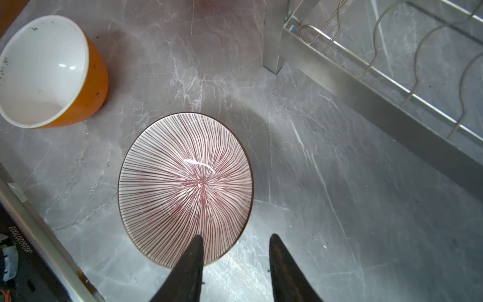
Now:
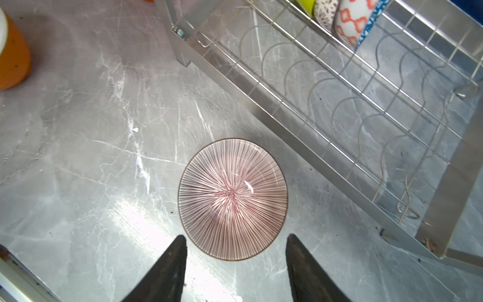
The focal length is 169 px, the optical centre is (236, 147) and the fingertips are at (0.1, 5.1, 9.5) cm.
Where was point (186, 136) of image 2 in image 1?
[281, 168]
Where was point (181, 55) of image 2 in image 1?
[276, 58]
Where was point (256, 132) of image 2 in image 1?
[385, 163]
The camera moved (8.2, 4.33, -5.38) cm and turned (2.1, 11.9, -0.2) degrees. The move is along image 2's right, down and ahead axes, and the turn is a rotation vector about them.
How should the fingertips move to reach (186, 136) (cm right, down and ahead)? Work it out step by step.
In image 1: (281, 168)
Lens distortion: small
With the camera's turn undone = (281, 168) rotated by (-2.1, -11.9, 0.2) degrees = (245, 174)
Shift in x = 245 - 186 = 59 px
Pixels from centre = 245 - 236 = 9 px
Depth = (focal length * move right - pixels from centre * move ahead) / shift = (169 * 8.2 - 9 * (-5.38)) / 59 = (1385.8 - (-48.42)) / 59 = 1434.22 / 59 = 24.3 cm
Right of the camera = (x - centre x) * depth / focal length = (186 - 236) * 24.3 / 169 = -7.2 cm
Down from the camera = (y - centre y) * depth / focal length = (136 - 147) * 24.3 / 169 = -1.6 cm
From the fingertips = (right, down, depth) - fingertips = (-7.2, -1.6, 24.3) - (0.1, 5.1, 9.5) = (-7.3, -6.7, 14.8) cm
Between the fingers? no
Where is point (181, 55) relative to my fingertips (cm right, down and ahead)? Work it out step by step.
In image 1: (276, 58)
Lens distortion: small
With the camera's turn undone = (276, 58) rotated by (-2.1, -11.9, 0.2) degrees = (240, 68)
Shift in x = 240 - 181 = 59 px
Pixels from centre = 240 - 236 = 4 px
Depth = (focal length * move right - pixels from centre * move ahead) / shift = (169 * 8.2 - 4 * (-5.38)) / 59 = (1385.8 - (-21.52)) / 59 = 1407.32 / 59 = 23.9 cm
Right of the camera: about -7.8 cm
Down from the camera: about -12.1 cm
From the fingertips = (right, down, depth) - fingertips = (-7.8, -12.1, 23.9) - (0.1, 5.1, 9.5) = (-7.9, -17.2, 14.4) cm
Between the fingers? no
